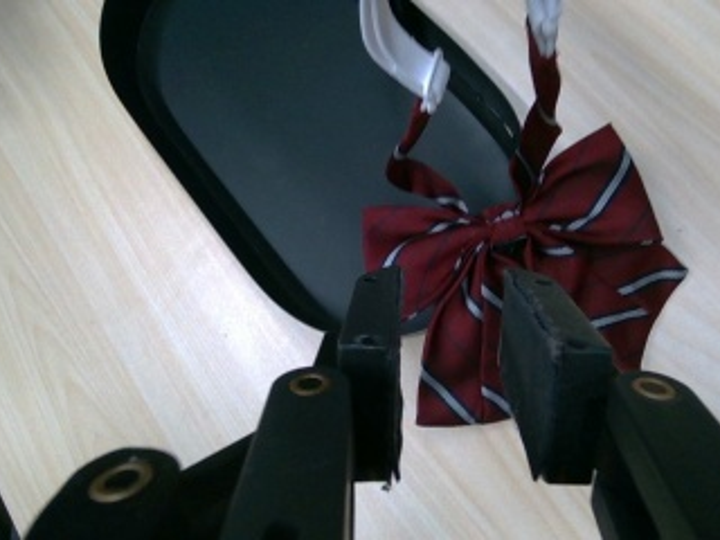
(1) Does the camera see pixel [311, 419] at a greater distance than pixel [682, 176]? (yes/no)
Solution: No
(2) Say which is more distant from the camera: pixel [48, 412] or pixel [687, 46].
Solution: Pixel [48, 412]
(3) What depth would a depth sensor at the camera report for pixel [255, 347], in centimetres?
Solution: 27.8 centimeters
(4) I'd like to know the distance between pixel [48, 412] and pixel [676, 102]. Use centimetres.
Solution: 39.4 centimeters
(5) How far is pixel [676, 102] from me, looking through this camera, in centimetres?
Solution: 23.6 centimeters
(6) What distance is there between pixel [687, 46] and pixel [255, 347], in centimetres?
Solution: 28.2 centimeters
